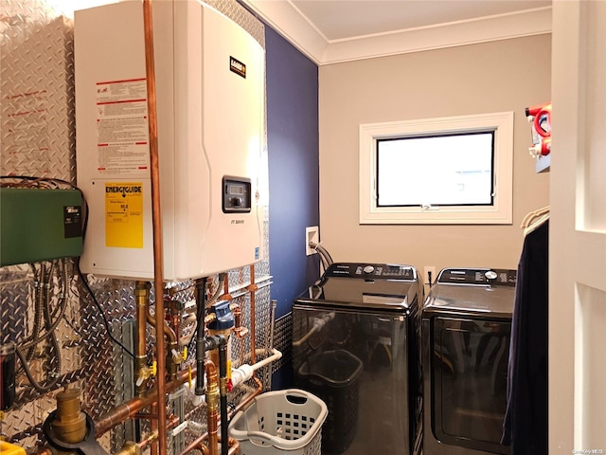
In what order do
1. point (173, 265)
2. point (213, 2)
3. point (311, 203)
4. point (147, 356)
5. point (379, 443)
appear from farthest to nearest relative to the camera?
point (311, 203), point (379, 443), point (213, 2), point (147, 356), point (173, 265)

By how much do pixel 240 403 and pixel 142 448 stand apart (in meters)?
0.56

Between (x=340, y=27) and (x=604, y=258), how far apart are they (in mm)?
2184

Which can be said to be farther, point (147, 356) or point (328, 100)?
point (328, 100)

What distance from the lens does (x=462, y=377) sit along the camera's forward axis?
1.82 meters

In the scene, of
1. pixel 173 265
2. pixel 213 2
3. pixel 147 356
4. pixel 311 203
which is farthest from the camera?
pixel 311 203

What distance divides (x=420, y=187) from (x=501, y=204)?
1.59 ft

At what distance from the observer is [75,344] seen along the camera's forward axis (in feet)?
3.61

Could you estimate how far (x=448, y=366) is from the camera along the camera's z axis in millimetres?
1836

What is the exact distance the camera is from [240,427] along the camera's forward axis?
174 cm

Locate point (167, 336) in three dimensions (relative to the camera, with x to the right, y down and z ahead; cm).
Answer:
(-38, 30, 119)

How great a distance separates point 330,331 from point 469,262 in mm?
1016

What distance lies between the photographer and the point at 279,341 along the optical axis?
7.22ft

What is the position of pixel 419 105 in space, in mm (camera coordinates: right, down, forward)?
(705, -734, 2574)

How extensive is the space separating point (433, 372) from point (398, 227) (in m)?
1.03

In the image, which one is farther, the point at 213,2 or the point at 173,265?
the point at 213,2

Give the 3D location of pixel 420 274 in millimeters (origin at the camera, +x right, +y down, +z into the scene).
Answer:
(722, 287, 2613)

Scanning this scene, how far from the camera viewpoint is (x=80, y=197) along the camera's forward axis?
3.39ft

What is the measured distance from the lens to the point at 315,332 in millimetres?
2072

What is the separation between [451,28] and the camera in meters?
2.44

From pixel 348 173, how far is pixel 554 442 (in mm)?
2073

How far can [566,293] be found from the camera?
0.80m
